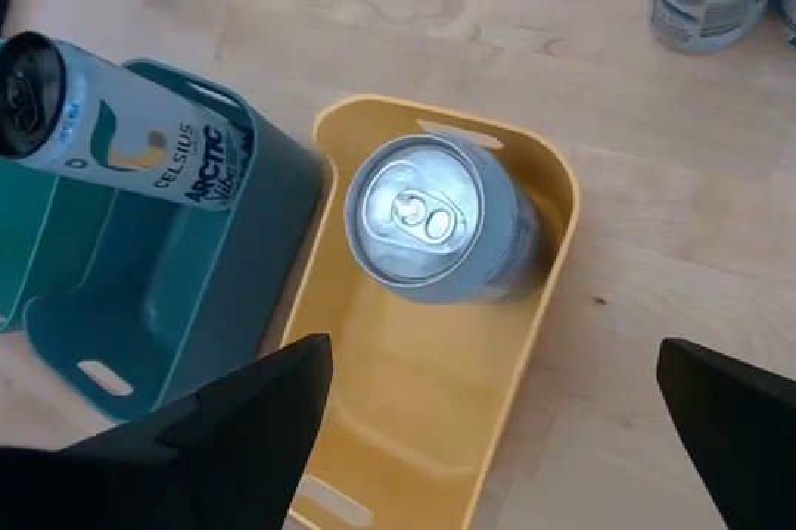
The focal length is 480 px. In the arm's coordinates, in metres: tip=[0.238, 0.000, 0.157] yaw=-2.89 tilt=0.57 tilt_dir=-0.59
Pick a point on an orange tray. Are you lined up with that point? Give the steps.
Orange tray: pixel (431, 359)
Where the gripper would land: (590, 317)
Gap right in the image ≈ -0.095 m
Gap up in the image ≈ -0.027 m
Image right, in the arm's axes = (cos(yaw), sin(yaw)) = (cos(-2.89), sin(-2.89)) = (-0.969, -0.249)
Image up, in the arm's axes = (-sin(yaw), cos(yaw)) = (0.249, -0.969)
Move = gap right × image right + gap up × image up = -0.095 × (-0.969, -0.249) + (-0.027) × (0.249, -0.969) = (0.085, 0.050) m
New position = tip + move = (0.238, 0.000) + (0.085, 0.050) = (0.323, 0.050) m
Length of the move = √(0.085² + 0.050²) = 0.099 m
Lined up (within 0.02 m)? 0.099 ≥ 0.02, so no
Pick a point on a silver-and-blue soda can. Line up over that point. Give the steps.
Silver-and-blue soda can: pixel (696, 24)
Where the gripper would land: (590, 317)
Gap right in the image ≈ 0.055 m
Gap up in the image ≈ 0.143 m
Image right, in the arm's axes = (cos(yaw), sin(yaw)) = (cos(-2.89), sin(-2.89)) = (-0.969, -0.249)
Image up, in the arm's axes = (-sin(yaw), cos(yaw)) = (0.249, -0.969)
Move = gap right × image right + gap up × image up = 0.055 × (-0.969, -0.249) + 0.143 × (0.249, -0.969) = (-0.018, -0.152) m
New position = tip + move = (0.238, 0.000) + (-0.018, -0.152) = (0.220, -0.152) m
Length of the move = √((-0.018)² + (-0.152)²) = 0.153 m
Lined up already (within 0.02 m)? 0.153 ≥ 0.02, so no
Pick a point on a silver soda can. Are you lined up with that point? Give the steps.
Silver soda can: pixel (441, 220)
Where the gripper would land: (590, 317)
Gap right in the image ≈ -0.034 m
Gap up in the image ≈ 0.039 m
Image right, in the arm's axes = (cos(yaw), sin(yaw)) = (cos(-2.89), sin(-2.89)) = (-0.969, -0.249)
Image up, in the arm's axes = (-sin(yaw), cos(yaw)) = (0.249, -0.969)
Move = gap right × image right + gap up × image up = -0.034 × (-0.969, -0.249) + 0.039 × (0.249, -0.969) = (0.043, -0.029) m
New position = tip + move = (0.238, 0.000) + (0.043, -0.029) = (0.281, -0.029) m
Length of the move = √(0.043² + (-0.029)²) = 0.052 m
Lined up (within 0.02 m)? 0.052 ≥ 0.02, so no
